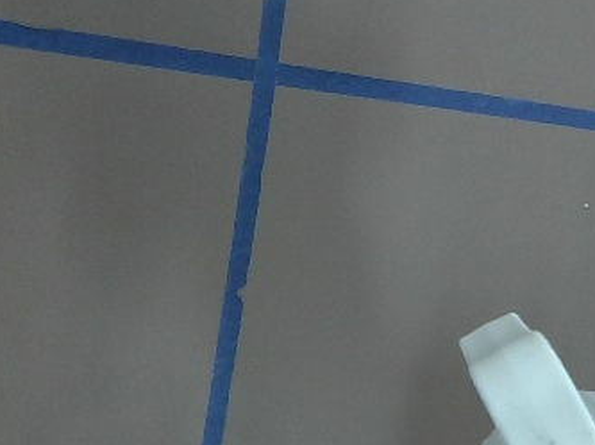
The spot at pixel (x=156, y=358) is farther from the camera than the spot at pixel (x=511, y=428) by 227 mm.
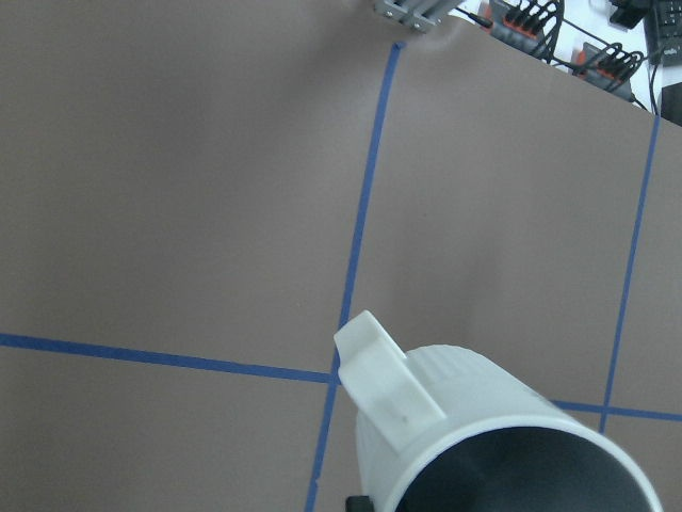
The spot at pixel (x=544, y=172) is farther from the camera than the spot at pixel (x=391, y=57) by 84 mm.
